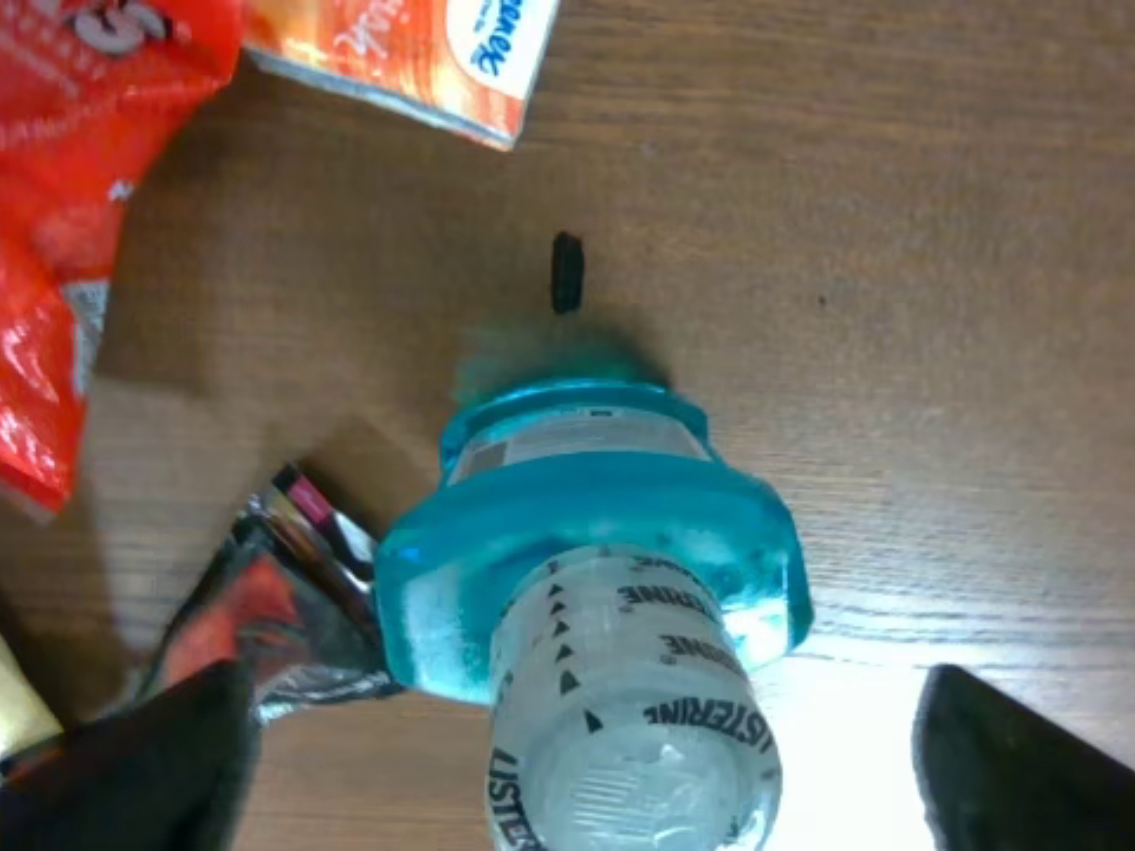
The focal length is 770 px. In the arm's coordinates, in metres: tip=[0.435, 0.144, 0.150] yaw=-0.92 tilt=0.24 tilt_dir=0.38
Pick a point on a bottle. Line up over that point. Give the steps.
Bottle: at (606, 507)
Going straight down, the gripper lands at: (580, 705)
Gap right in the picture ≈ 0.006 m
Gap up in the picture ≈ 0.017 m
Picture right, in the arm's axes = (cos(yaw), sin(yaw)) = (cos(-0.92), sin(-0.92)) = (0.606, -0.796)
Picture up, in the arm's axes = (-sin(yaw), cos(yaw)) = (0.796, 0.606)
Move = gap right · picture right + gap up · picture up = 0.006 · (0.606, -0.796) + 0.017 · (0.796, 0.606) = (0.017, 0.006) m
New position = tip + move = (0.435, 0.144) + (0.017, 0.006) = (0.452, 0.150) m
Distance to move = √(0.017² + 0.006²) = 0.018 m
Lined up before the move (within 0.02 m)? 0.018 < 0.02, so yes
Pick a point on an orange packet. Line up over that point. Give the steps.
Orange packet: at (429, 57)
Going straight down, the gripper lands at: (580, 705)
Gap right in the picture ≈ -0.031 m
Gap up in the picture ≈ 0.106 m
Picture right, in the arm's axes = (cos(yaw), sin(yaw)) = (cos(-0.92), sin(-0.92)) = (0.606, -0.796)
Picture up, in the arm's axes = (-sin(yaw), cos(yaw)) = (0.796, 0.606)
Move = gap right · picture right + gap up · picture up = -0.031 · (0.606, -0.796) + 0.106 · (0.796, 0.606) = (0.066, 0.089) m
New position = tip + move = (0.435, 0.144) + (0.066, 0.089) = (0.501, 0.233) m
Distance to move = √(0.066² + 0.089²) = 0.111 m
Lined up before the move (within 0.02 m)? 0.111 ≥ 0.02, so no
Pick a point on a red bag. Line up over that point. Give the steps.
Red bag: at (13, 102)
Going straight down, the gripper lands at: (580, 705)
Gap right in the picture ≈ -0.121 m
Gap up in the picture ≈ 0.089 m
Picture right, in the arm's axes = (cos(yaw), sin(yaw)) = (cos(-0.92), sin(-0.92)) = (0.606, -0.796)
Picture up, in the arm's axes = (-sin(yaw), cos(yaw)) = (0.796, 0.606)
Move = gap right · picture right + gap up · picture up = -0.121 · (0.606, -0.796) + 0.089 · (0.796, 0.606) = (-0.002, 0.150) m
New position = tip + move = (0.435, 0.144) + (-0.002, 0.150) = (0.433, 0.294) m
Distance to move = √((-0.002)² + 0.150²) = 0.150 m
Lined up before the move (within 0.02 m)? 0.150 ≥ 0.02, so no
